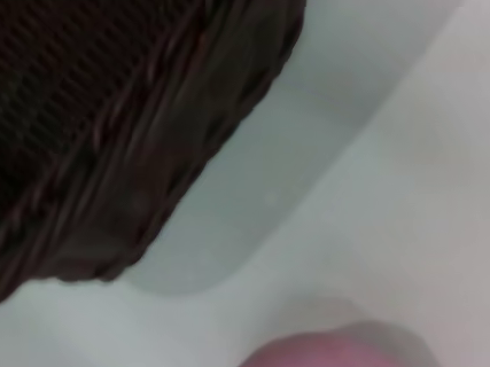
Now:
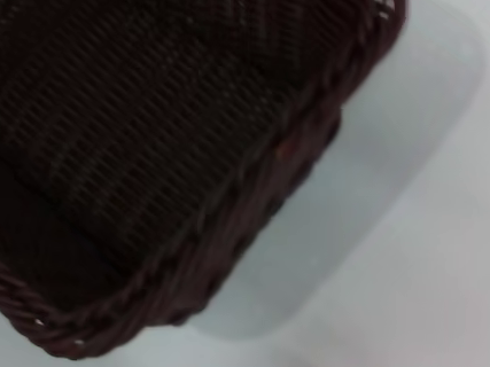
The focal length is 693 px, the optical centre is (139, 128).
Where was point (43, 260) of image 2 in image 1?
out of view
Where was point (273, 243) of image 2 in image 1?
[222, 171]
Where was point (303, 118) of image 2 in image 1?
out of view
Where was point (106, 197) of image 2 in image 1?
[25, 125]
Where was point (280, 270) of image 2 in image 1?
[230, 203]
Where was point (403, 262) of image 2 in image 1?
[378, 187]
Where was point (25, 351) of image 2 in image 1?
out of view
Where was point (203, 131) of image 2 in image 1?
[140, 40]
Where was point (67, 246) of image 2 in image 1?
out of view
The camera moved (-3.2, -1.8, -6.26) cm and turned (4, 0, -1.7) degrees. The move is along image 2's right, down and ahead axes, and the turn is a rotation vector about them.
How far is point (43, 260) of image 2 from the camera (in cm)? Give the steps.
Same point in image 1: out of view, so can't triangulate
Depth ≈ 29.1 cm
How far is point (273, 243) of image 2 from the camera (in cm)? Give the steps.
Same point in image 1: (222, 171)
Lens distortion: small
Corrected for the turn = (222, 171) rotated by (-4, 0, 1.7) degrees = (221, 222)
Shift in x = 221 − 273 = -52 px
Pixels from centre = 221 − 139 = 82 px
Depth = (focal length × move right − pixels from centre × move ahead) ÷ shift = (693 × (-3.2) − 82 × (-6.26)) ÷ (-52) = (-2217.6 − (-513.32)) ÷ (-52) = -1704.28 ÷ (-52) = 32.8 cm
